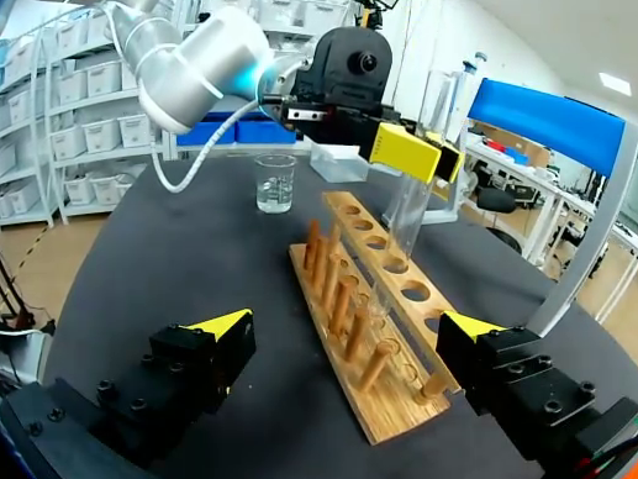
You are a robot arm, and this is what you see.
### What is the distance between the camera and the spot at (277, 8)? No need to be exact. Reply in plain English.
About 1196 mm from the camera.

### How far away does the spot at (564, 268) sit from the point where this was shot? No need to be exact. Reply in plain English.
Somewhere near 1660 mm.

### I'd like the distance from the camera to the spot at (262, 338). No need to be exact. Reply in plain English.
222 mm.

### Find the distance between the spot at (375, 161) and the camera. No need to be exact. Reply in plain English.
That's 149 mm.

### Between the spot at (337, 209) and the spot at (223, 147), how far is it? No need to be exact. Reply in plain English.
About 1583 mm, straight-line.

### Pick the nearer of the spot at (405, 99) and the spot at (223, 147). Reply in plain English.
the spot at (223, 147)

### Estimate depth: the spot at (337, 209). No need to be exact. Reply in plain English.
I'd estimate 261 mm.

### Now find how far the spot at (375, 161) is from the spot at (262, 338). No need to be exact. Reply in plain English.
Straight line: 178 mm.

